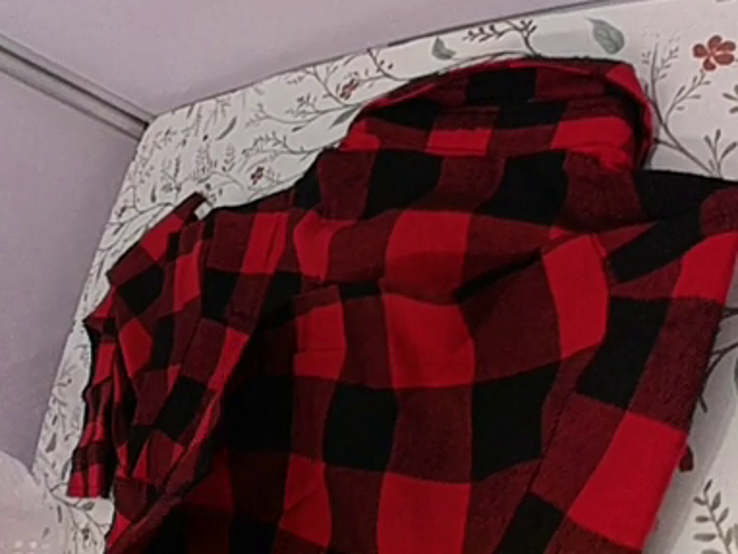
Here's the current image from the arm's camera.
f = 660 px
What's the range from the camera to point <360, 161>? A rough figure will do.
About 33 centimeters
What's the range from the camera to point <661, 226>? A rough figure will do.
About 21 centimeters
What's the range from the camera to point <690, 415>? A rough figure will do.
About 17 centimeters
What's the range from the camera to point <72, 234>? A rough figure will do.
About 71 centimeters
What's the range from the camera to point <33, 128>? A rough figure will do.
About 67 centimeters
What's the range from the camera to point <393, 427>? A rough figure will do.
About 26 centimeters
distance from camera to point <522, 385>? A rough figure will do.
About 23 centimeters
